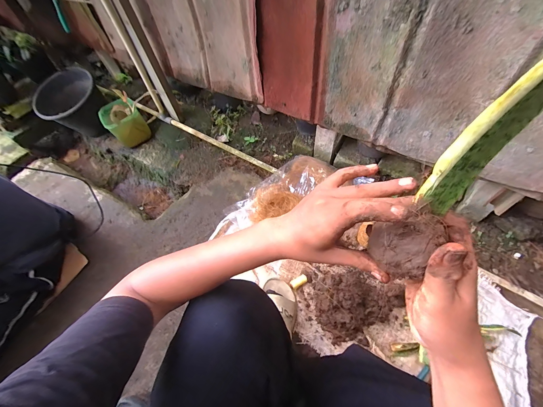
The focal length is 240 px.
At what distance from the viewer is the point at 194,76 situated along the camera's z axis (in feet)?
3.061

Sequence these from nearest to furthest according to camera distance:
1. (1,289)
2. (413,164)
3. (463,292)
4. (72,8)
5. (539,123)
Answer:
(463,292) < (539,123) < (1,289) < (413,164) < (72,8)

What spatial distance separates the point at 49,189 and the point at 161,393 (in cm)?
105.2

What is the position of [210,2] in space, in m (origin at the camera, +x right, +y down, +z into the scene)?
(-0.175, -0.579, 0.697)

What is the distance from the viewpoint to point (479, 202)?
742 mm

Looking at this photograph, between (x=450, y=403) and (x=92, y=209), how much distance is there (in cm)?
113.5

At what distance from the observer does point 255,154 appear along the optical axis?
1087 mm

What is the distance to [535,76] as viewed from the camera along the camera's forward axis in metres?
0.128

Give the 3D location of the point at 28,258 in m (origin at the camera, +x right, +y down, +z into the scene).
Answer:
(-0.678, 0.153, 0.678)

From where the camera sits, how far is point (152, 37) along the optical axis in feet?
3.010

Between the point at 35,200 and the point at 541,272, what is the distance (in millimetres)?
1540

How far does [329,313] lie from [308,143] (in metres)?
0.649

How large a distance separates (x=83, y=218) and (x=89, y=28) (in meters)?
0.874

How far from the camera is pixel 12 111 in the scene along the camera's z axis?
40.63 inches

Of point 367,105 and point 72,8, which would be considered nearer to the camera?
point 367,105

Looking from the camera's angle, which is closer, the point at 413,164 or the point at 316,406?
the point at 316,406

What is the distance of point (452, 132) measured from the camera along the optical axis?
22.63 inches

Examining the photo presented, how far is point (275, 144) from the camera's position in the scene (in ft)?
3.649

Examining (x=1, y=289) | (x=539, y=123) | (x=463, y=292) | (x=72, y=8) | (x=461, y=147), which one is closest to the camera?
(x=461, y=147)

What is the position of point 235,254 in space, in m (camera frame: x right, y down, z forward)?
(-0.043, 0.062, 0.293)

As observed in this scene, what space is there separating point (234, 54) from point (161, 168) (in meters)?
0.594

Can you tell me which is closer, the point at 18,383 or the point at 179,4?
the point at 18,383

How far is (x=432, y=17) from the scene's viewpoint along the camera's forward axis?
1.467 feet
